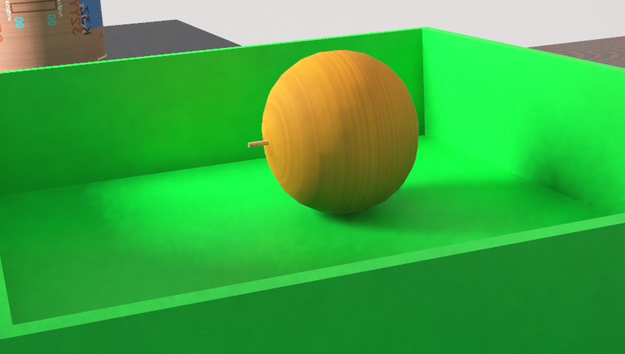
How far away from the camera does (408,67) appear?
0.663 m

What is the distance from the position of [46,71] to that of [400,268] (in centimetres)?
39.6

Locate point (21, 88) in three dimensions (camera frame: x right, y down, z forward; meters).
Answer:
(-0.169, -0.052, 0.581)

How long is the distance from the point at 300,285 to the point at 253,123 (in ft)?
1.343

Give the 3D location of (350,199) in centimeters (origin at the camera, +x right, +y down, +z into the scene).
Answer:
(1.9, 1.1, 49.0)

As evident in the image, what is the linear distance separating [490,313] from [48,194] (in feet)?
1.289

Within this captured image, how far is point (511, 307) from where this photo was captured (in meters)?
0.253

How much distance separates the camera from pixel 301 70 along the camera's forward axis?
1.614 ft

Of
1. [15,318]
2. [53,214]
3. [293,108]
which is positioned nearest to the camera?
[15,318]

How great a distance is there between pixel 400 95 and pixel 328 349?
26.7 cm

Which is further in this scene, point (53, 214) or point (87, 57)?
point (87, 57)

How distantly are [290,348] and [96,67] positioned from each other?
0.394 metres

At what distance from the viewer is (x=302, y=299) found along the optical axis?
0.233 metres

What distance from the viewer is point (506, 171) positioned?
22.80 inches

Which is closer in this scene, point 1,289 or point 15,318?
point 1,289

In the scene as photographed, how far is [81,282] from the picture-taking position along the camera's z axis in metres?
0.445

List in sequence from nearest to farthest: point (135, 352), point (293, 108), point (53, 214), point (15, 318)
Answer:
1. point (135, 352)
2. point (15, 318)
3. point (293, 108)
4. point (53, 214)

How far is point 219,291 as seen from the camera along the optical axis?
0.752 feet

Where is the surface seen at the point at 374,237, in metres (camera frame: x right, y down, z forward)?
(0.030, 0.029, 0.481)

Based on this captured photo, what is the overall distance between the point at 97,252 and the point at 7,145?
0.459 feet

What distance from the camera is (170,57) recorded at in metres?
0.607

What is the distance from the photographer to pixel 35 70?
0.582 metres

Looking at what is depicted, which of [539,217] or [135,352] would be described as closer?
[135,352]
